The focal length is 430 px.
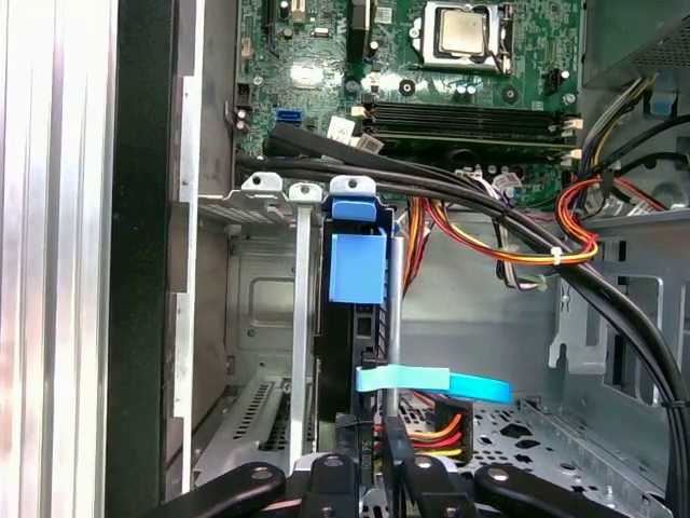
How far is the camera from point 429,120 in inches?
11.71

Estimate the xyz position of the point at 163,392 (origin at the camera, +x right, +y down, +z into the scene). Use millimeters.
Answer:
(-63, 44, 146)

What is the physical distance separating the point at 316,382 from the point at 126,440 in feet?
0.226

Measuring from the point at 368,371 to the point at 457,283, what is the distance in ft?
0.618

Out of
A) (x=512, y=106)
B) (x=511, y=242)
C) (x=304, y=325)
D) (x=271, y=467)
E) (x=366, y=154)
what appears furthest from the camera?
(x=512, y=106)

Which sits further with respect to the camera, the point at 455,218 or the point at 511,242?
the point at 455,218

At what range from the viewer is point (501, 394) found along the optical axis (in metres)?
0.163

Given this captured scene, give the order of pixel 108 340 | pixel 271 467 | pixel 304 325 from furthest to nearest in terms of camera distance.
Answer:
pixel 304 325 > pixel 108 340 > pixel 271 467

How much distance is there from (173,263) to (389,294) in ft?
0.271

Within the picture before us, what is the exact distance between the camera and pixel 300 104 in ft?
0.985

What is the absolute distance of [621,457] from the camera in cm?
24.4

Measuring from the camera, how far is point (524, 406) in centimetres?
30.9

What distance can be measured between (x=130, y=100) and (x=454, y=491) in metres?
0.149

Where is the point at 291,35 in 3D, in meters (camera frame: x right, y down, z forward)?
(-0.037, -0.160, 0.295)

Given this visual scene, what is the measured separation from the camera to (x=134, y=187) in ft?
0.464

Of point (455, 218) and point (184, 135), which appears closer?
point (184, 135)

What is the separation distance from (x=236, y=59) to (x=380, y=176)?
15.0 centimetres

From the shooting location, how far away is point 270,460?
0.621 ft

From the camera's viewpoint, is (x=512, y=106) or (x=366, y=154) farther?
(x=512, y=106)

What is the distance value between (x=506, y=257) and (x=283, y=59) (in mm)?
204

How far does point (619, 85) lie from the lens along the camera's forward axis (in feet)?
1.024

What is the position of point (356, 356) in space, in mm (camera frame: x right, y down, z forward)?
(4, 36, 167)

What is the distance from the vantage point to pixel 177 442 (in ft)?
0.500
